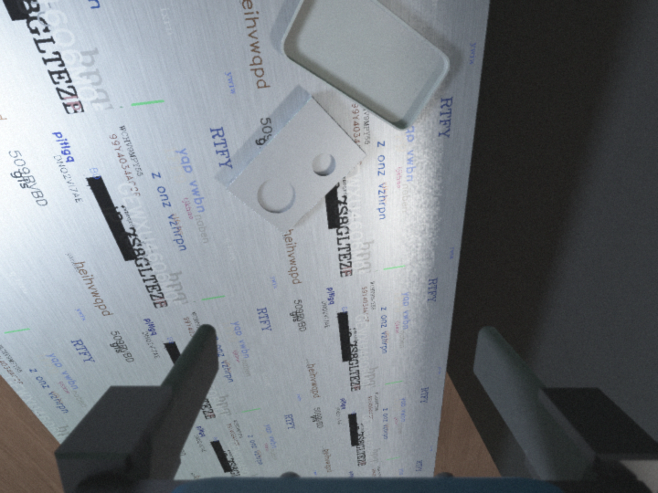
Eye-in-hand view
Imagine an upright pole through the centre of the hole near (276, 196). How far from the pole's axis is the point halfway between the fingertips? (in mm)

around 45 mm

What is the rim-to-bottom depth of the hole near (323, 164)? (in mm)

around 5 mm

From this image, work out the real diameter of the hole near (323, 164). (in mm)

around 24 mm

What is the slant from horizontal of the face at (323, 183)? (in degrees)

around 0 deg

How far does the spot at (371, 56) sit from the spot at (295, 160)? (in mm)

around 116 mm

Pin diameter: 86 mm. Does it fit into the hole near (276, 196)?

no

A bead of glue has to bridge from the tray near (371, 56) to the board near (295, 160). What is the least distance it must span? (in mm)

around 14 mm

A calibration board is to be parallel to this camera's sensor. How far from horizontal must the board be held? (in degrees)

around 33 deg

